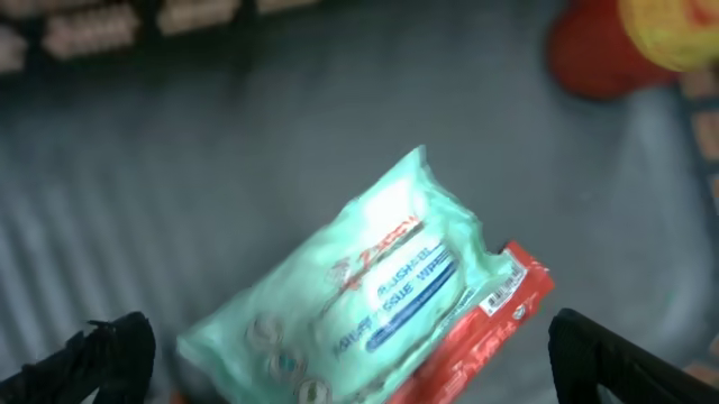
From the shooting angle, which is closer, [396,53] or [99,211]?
[99,211]

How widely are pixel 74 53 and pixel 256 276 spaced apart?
0.357 ft

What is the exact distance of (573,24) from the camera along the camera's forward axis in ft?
0.589

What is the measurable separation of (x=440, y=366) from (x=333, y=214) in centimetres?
8.7

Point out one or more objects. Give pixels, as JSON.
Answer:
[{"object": "tissue pack", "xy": [349, 297]}]

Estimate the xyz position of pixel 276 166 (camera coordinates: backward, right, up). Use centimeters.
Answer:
(-16.6, -3.8, 1.7)

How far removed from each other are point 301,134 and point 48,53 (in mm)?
95

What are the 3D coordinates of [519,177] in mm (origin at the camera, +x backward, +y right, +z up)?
(-195, 85, 14)

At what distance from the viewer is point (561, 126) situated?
0.201 metres

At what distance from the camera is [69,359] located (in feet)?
0.218

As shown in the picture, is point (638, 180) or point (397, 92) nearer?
point (397, 92)

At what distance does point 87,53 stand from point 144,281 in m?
0.094

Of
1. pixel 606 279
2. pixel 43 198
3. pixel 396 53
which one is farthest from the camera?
pixel 606 279

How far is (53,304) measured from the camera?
142 mm

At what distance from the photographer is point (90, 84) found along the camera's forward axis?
0.145m

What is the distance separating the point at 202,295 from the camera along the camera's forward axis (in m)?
0.156

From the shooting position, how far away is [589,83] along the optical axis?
18.9 centimetres

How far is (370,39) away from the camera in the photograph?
17.5 cm
